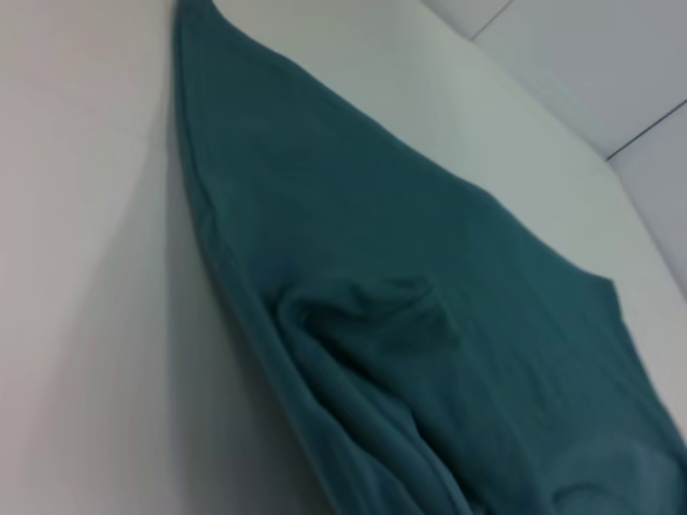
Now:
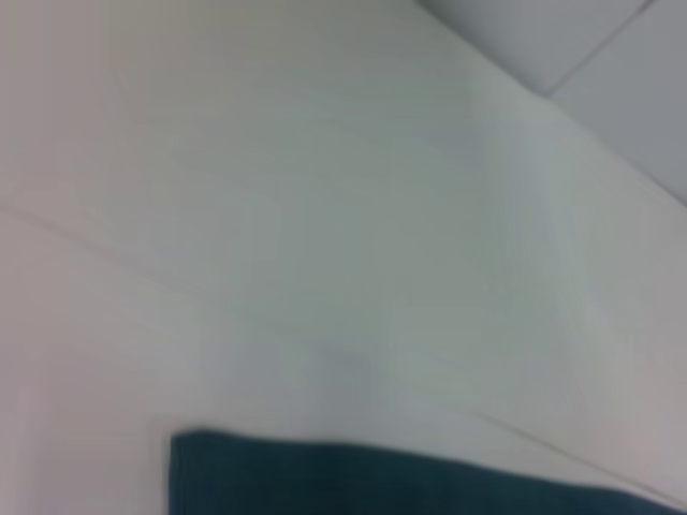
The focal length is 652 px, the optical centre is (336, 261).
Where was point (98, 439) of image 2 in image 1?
[75, 262]
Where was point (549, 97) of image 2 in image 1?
[473, 40]
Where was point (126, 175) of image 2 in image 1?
[80, 34]
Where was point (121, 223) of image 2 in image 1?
[80, 77]
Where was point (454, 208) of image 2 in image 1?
[395, 120]
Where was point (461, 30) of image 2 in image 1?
out of view
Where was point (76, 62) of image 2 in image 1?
out of view
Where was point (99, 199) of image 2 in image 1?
[55, 51]
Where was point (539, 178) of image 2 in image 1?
[468, 108]
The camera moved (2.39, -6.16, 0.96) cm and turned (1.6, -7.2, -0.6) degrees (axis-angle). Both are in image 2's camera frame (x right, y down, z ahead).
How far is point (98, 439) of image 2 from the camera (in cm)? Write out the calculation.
Same point in image 1: (75, 262)
Lens distortion: small
Without the rotation = (75, 262) rotated by (-1.6, 7.2, 0.6) degrees = (166, 278)
Parallax in y = 278 - 439 = -161 px
Pixels from centre = 278 - 261 = 17 px
Depth = (focal length * move down - pixels from centre * move ahead) / parallax = (652 * (-6.16) - 17 * 0.96) / (-161) = (-4016.32 - 16.32) / (-161) = -4032.64 / (-161) = 25.0 cm
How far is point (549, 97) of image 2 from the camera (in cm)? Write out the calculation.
Same point in image 1: (473, 40)
Lens distortion: small
Without the rotation = (473, 40) rotated by (-1.6, 7.2, 0.6) degrees = (562, 55)
Parallax in y = 55 - 97 = -42 px
Pixels from centre = 55 - 261 = -206 px
Depth = (focal length * move down - pixels from centre * move ahead) / parallax = (652 * (-6.16) - (-206) * 0.96) / (-42) = (-4016.32 - (-197.76)) / (-42) = -3818.56 / (-42) = 90.9 cm
